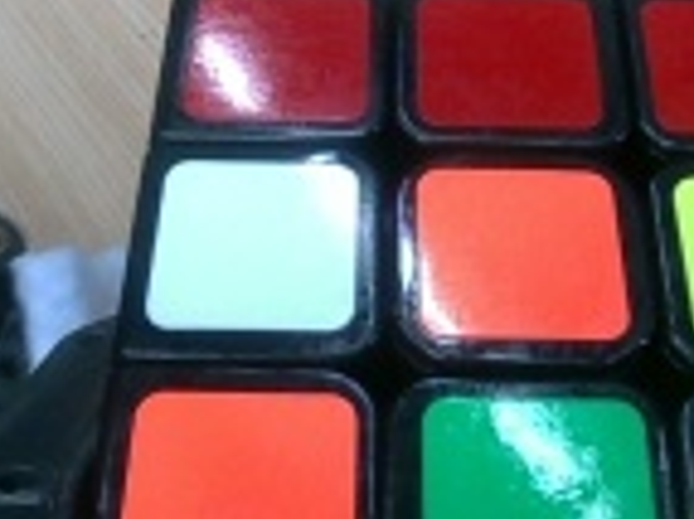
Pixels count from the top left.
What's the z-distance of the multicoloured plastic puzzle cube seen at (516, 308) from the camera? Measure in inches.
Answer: It's roughly 2.5 in from the lens.
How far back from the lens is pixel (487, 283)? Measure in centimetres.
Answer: Depth: 6.6 cm.
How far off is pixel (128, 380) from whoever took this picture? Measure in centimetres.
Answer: Roughly 6.3 cm from the viewpoint.
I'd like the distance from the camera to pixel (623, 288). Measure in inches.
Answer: That's 2.6 in.
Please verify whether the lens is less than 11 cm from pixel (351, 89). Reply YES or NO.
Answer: YES
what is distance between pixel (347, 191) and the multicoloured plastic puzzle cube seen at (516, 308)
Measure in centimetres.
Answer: Estimated: 1.4 cm.
